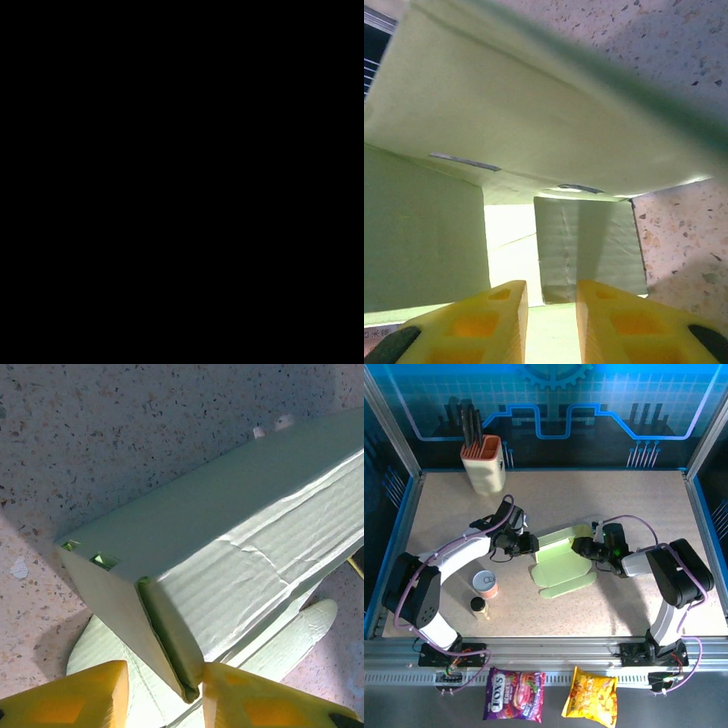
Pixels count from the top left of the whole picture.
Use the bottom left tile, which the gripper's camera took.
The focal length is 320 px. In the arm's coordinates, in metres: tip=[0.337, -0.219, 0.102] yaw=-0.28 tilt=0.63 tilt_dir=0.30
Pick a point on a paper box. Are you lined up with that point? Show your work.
Paper box: at (267, 553)
Spot straight below the gripper: (164, 679)
Offset right in the picture ≈ 0.029 m
Offset up in the picture ≈ 0.036 m
Picture right, in the arm's axes = (cos(yaw), sin(yaw)) = (cos(-0.28), sin(-0.28)) = (0.961, -0.276)
Picture up, in the arm's axes = (-sin(yaw), cos(yaw)) = (0.276, 0.961)
Move = offset right · picture right + offset up · picture up = 0.029 · (0.961, -0.276) + 0.036 · (0.276, 0.961) = (0.038, 0.027) m
New position = tip + move = (0.337, -0.219) + (0.038, 0.027) = (0.375, -0.192) m
Length of the move = √(0.038² + 0.027²) = 0.047 m
Lined up (within 0.02 m)? 0.047 ≥ 0.02, so no
